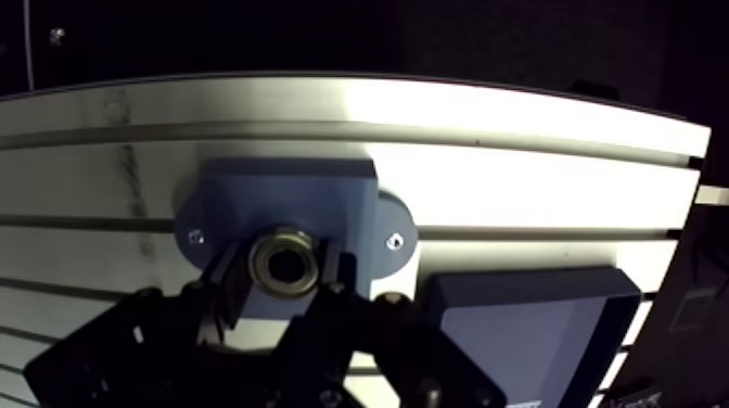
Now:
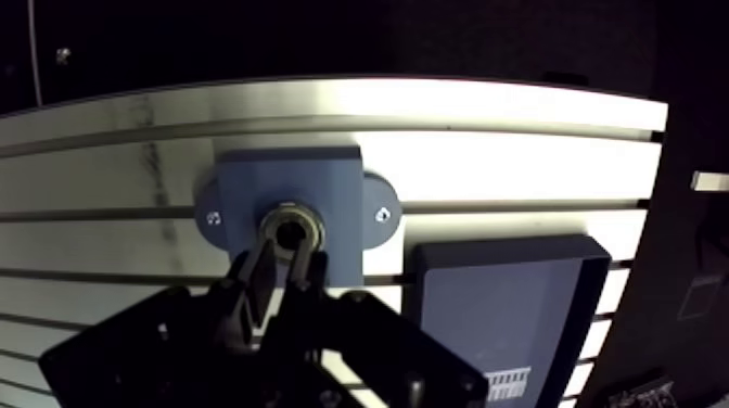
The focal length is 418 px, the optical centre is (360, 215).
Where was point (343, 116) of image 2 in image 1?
[355, 123]
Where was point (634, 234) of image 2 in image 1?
[662, 267]
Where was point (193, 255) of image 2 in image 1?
[173, 275]
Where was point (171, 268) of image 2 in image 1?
[149, 287]
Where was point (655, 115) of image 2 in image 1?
[697, 140]
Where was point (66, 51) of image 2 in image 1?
[60, 32]
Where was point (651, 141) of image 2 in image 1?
[688, 167]
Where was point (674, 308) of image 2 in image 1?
[667, 320]
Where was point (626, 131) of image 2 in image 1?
[664, 156]
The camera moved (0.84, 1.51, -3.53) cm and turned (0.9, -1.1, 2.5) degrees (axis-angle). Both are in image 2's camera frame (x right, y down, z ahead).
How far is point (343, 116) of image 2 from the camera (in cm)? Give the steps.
In image 1: (355, 123)
Lens distortion: small
With the camera's turn undone = (355, 123) rotated by (-0.9, 1.1, -2.5) degrees = (359, 130)
Disparity in x = 359 - 343 = 16 px
Pixels from centre = 359 - 360 = -1 px
Depth = (focal length × move right - pixels from centre × move ahead) / disparity = (418 × 0.84 - (-1) × (-3.53)) / 16 = (351.12 - 3.53) / 16 = 347.59 / 16 = 21.7 cm
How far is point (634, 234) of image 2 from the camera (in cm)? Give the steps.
In image 1: (662, 267)
Lens distortion: too large to triangulate
Depth by eye ≈ 25.7 cm
